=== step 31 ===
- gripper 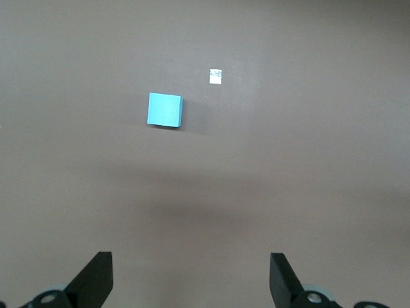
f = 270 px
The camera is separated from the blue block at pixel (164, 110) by fifty-four centimetres.
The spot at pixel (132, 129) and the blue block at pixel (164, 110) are ten centimetres apart.
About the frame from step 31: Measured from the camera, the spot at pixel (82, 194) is sixty-one centimetres away.
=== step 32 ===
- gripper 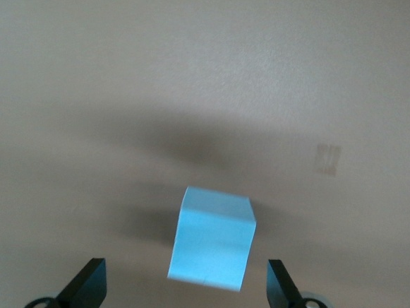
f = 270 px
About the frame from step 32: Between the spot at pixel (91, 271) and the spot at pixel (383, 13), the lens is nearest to the spot at pixel (91, 271).
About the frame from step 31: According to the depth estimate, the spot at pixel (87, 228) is sixty-two centimetres from the camera.
